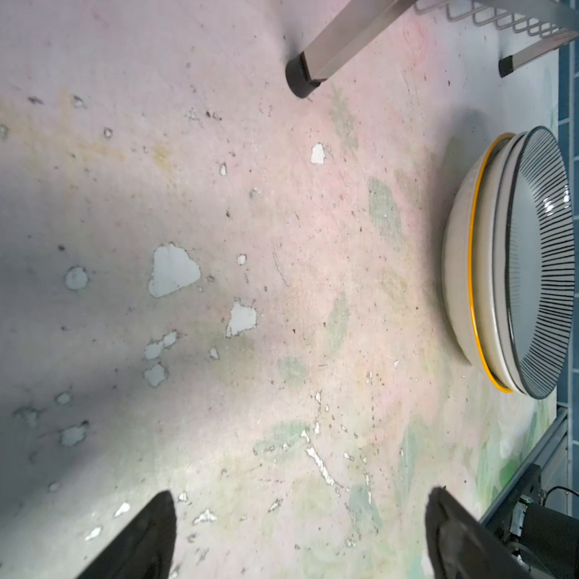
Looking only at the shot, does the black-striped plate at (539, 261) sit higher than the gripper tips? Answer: Yes.
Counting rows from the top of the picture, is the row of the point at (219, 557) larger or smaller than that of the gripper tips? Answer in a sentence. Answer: The row number is larger for the point at (219, 557).
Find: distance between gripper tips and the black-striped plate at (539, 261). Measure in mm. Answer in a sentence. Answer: It's 354mm.
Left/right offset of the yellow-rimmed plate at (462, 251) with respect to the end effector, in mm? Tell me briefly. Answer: About 111mm right, I think.
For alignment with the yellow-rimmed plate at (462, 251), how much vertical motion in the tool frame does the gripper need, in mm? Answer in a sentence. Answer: It's 21mm up.
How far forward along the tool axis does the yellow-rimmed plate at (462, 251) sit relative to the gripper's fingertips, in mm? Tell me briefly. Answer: 153mm ahead.
